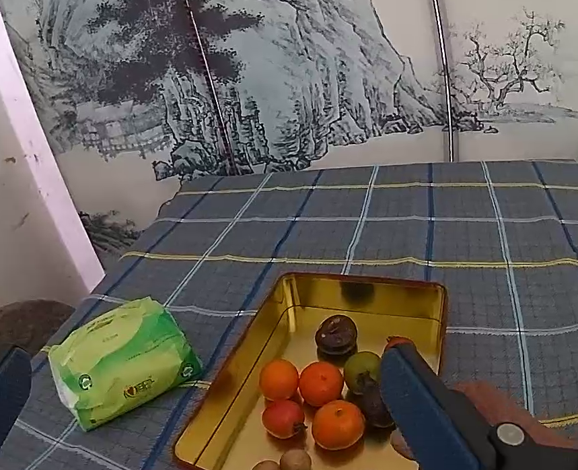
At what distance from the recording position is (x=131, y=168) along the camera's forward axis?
97.0cm

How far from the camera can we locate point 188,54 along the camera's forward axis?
0.800m

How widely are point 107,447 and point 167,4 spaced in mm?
803

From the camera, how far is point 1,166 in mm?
889

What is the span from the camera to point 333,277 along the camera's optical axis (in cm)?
43.1

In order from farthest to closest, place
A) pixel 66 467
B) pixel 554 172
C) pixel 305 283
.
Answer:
pixel 554 172, pixel 305 283, pixel 66 467

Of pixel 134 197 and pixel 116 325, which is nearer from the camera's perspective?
pixel 116 325

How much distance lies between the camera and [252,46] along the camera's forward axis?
2.566 ft

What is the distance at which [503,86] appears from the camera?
0.742 m

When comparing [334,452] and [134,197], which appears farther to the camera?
[134,197]

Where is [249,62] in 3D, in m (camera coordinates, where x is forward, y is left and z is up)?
(0.802, 0.072, 0.354)

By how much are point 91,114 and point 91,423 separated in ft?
2.623

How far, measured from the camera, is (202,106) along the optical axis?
34.06 inches

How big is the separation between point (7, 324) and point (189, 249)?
605mm

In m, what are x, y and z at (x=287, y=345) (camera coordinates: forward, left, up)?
(0.416, -0.001, -0.112)

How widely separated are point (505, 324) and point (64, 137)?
1.038 metres

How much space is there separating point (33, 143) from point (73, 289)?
46.6 centimetres

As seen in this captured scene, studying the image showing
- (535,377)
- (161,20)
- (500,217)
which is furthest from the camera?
(161,20)

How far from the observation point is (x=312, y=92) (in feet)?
2.704

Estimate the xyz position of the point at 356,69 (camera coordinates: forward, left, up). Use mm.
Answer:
(788, -147, 329)

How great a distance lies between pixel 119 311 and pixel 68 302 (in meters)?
0.891

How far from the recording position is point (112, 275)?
1.904ft

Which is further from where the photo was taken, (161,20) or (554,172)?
(161,20)
